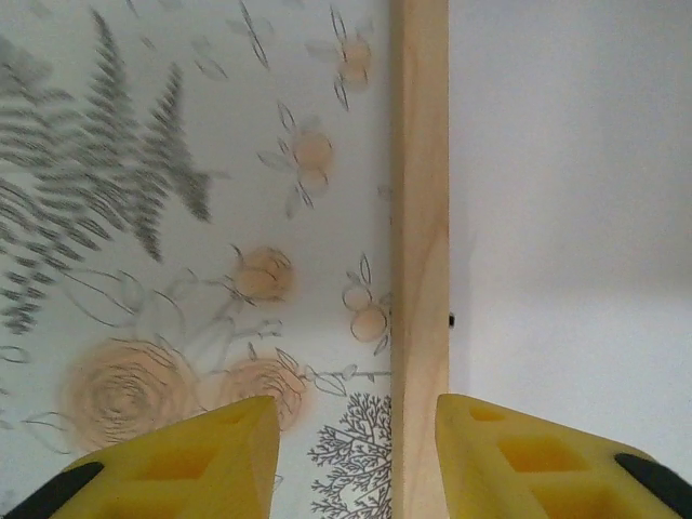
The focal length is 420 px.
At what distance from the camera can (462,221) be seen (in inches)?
5.89

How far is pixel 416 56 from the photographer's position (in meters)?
0.132

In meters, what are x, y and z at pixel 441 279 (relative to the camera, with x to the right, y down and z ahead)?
(0.029, 0.006, 0.134)

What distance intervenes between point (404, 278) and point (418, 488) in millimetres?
69

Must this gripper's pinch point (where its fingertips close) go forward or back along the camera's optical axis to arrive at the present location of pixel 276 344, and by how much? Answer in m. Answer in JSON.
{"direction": "forward", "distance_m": 0.045}

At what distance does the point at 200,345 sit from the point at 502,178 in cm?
11.9

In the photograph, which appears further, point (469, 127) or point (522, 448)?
point (469, 127)

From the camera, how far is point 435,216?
134 mm

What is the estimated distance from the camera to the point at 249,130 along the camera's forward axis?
5.39 inches

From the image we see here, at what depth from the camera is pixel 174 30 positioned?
133 millimetres

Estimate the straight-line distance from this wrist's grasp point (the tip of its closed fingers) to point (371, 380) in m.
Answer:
0.051

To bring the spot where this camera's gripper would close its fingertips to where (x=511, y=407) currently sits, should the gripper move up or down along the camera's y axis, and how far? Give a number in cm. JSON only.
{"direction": "down", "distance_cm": 1.9}

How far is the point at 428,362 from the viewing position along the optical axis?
133 mm

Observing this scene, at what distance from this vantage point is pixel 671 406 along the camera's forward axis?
0.165 meters

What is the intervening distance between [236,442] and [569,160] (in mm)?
150

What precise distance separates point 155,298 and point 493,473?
11.1cm

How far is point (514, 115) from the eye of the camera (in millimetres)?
153

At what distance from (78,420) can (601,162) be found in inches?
7.95

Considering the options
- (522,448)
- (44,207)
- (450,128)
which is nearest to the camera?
(522,448)

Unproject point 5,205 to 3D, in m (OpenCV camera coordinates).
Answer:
(-0.103, -0.016, 0.125)

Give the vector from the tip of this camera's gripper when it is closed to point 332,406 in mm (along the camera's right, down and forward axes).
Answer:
(-8, 15, 48)

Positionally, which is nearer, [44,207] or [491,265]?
[44,207]

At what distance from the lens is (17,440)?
126 millimetres

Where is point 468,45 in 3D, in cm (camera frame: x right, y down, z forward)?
(4.3, -7.7, 15.0)

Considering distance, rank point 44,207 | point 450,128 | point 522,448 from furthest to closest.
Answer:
point 450,128 > point 44,207 > point 522,448

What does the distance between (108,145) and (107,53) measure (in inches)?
1.12

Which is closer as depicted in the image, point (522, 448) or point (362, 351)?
point (522, 448)
